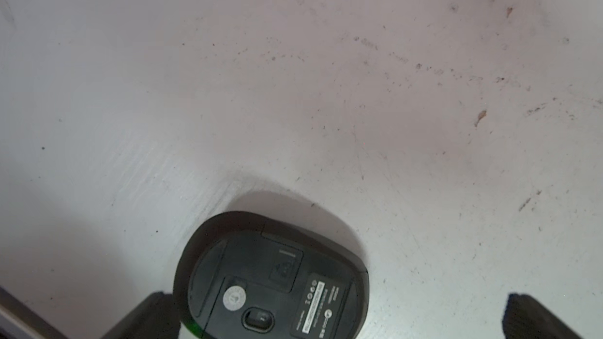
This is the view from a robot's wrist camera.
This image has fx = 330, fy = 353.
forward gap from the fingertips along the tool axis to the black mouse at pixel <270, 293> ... 4.3 centimeters
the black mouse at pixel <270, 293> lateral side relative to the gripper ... Left
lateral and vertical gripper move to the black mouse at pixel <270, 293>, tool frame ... 3.9 centimeters left, 4.8 centimeters down
